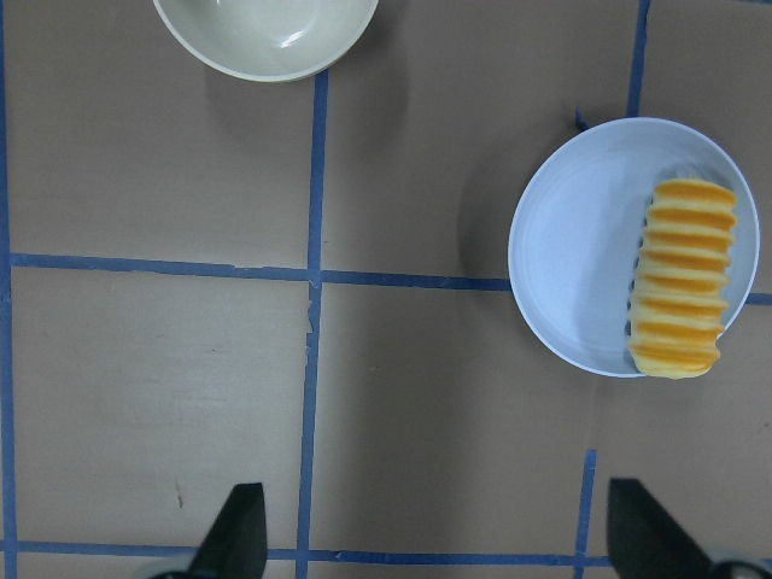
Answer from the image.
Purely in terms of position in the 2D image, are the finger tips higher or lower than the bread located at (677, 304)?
lower
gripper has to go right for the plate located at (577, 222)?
yes
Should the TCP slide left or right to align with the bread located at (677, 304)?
right
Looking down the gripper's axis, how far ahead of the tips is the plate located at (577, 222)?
approx. 11.6 in
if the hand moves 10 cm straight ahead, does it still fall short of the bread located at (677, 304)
yes
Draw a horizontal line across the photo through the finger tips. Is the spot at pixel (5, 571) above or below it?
below
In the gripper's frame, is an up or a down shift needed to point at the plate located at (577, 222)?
up
